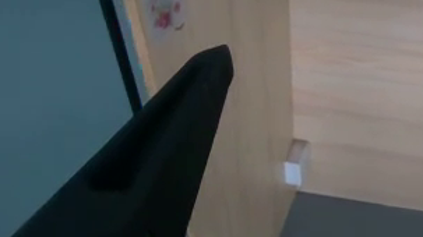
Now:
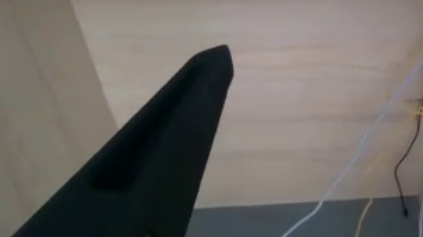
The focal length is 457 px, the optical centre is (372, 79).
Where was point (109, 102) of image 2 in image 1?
[293, 88]
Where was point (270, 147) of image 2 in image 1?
out of view
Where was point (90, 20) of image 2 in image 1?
[299, 11]
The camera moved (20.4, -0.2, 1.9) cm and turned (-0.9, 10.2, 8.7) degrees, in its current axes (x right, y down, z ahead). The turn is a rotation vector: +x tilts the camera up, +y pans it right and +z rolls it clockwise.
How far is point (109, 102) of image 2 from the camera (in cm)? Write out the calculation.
Match in image 1: (293, 88)
Lens distortion: small
Corrected for the turn = (293, 88) rotated by (0.9, -10.2, -8.7) degrees = (208, 100)
Disparity in x = 208 - 109 = 99 px
Pixels from centre = 208 - 372 = -164 px
Depth = (focal length × move right - pixels from centre × move ahead) / disparity = (457 × 20.4 - (-164) × 1.9) / 99 = (9322.8 - (-311.6)) / 99 = 9634.4 / 99 = 97.3 cm
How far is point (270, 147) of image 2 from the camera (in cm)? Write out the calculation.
Match in image 1: out of view, so can't triangulate
Depth ≈ 110.6 cm
